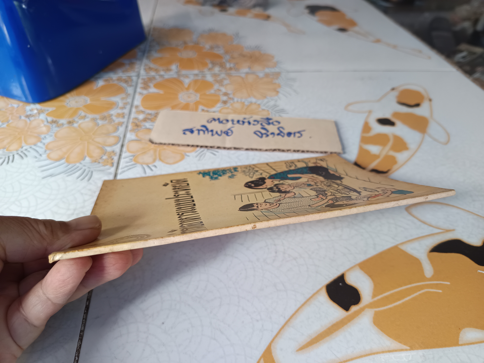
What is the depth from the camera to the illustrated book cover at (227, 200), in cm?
21.1
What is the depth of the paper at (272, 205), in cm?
21.1
